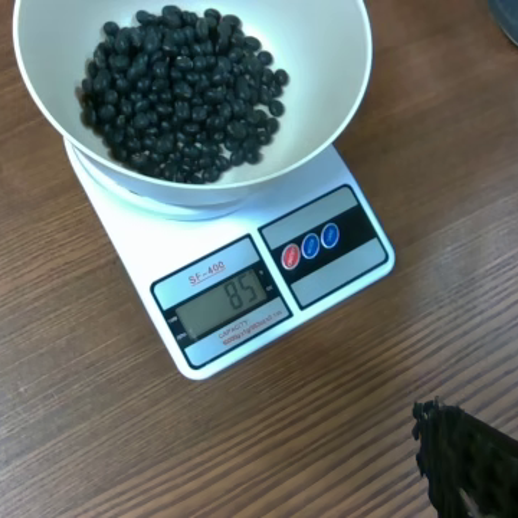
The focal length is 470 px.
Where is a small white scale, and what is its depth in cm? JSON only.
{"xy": [242, 266], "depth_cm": 27.6}
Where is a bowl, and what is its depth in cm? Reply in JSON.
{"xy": [315, 33], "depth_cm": 26.3}
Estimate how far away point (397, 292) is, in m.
0.304
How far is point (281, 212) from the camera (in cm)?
28.4
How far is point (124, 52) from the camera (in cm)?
26.8
